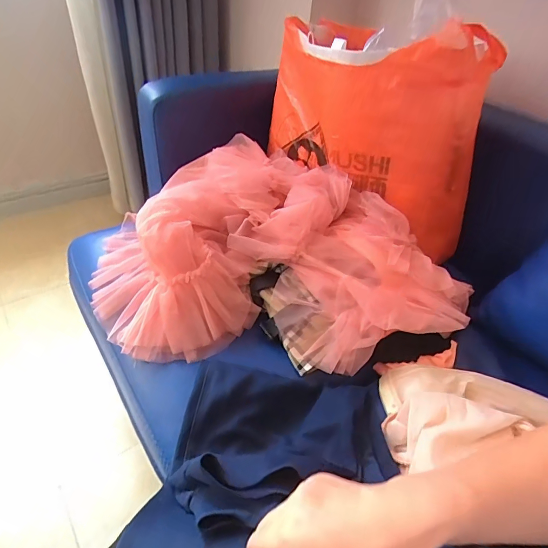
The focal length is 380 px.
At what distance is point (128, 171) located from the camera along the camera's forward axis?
1302 millimetres

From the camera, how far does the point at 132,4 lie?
3.295ft

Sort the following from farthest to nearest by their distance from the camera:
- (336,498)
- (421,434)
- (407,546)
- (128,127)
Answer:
(128,127) → (421,434) → (336,498) → (407,546)

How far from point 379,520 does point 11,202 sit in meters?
1.622

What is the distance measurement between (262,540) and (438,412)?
0.280m

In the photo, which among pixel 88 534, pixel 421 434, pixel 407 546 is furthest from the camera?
pixel 88 534

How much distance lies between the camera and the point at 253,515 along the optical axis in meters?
0.334

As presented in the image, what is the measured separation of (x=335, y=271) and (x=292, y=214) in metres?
0.102

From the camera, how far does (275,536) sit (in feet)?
0.856

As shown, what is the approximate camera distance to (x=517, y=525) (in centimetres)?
29.0

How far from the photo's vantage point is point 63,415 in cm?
84.0

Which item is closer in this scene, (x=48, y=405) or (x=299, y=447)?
(x=299, y=447)

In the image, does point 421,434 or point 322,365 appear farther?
point 322,365

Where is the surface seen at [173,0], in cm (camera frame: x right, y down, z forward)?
(-27.7, -75.2, 104.9)

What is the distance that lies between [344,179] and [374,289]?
0.188 meters

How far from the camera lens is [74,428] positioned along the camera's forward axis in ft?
2.688

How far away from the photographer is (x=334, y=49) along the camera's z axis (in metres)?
0.521

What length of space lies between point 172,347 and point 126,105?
0.925 meters

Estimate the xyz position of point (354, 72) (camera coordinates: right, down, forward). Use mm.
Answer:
(112, -280, 530)

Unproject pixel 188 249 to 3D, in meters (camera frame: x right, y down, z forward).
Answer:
(-0.117, -0.033, 0.521)

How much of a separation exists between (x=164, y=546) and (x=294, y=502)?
13.0 cm

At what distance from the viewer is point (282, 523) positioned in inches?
10.42

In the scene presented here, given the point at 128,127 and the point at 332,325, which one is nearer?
the point at 332,325
